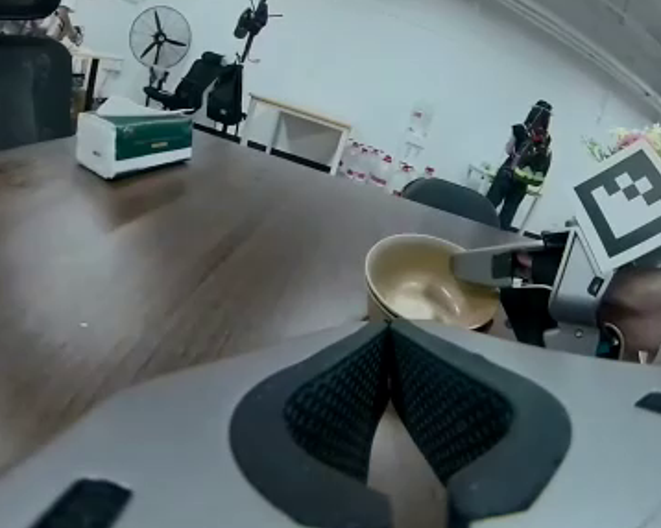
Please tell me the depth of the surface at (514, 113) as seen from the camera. 259.2 centimetres
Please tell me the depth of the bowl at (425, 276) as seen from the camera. 25.9 centimetres
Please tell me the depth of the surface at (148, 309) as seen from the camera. 20.2 centimetres
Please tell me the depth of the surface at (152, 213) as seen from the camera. 29.4 centimetres
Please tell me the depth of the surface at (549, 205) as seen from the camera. 310.2 centimetres
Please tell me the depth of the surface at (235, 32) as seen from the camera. 184.9 centimetres
